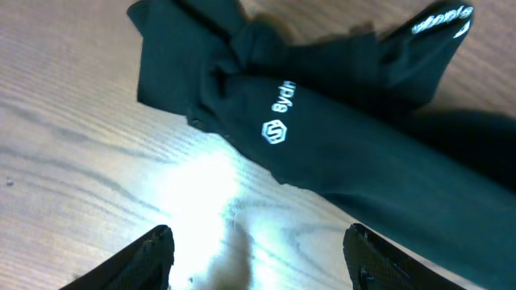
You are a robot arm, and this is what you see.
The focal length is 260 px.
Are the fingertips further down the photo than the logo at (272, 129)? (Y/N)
Y.
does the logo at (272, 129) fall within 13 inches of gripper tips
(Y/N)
Y.
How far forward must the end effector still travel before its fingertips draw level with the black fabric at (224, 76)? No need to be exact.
21 centimetres ahead.
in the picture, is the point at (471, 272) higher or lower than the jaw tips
The point at (471, 272) is lower in the picture.
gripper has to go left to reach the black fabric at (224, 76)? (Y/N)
Y.
